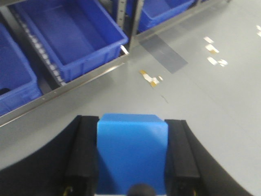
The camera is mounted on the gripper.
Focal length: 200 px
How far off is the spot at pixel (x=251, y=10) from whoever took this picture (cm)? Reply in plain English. Somewhere near 189.9 cm.
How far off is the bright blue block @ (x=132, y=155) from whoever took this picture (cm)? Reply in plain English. Somewhere near 12.1 cm.
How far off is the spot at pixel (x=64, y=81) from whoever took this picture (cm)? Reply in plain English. Somewhere near 103.9 cm.
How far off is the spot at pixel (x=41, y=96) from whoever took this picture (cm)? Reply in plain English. Somewhere near 102.7 cm.
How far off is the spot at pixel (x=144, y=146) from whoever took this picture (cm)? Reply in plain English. Somewhere near 11.8 cm.
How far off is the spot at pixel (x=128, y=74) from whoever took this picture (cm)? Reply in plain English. Somewhere near 130.9 cm.
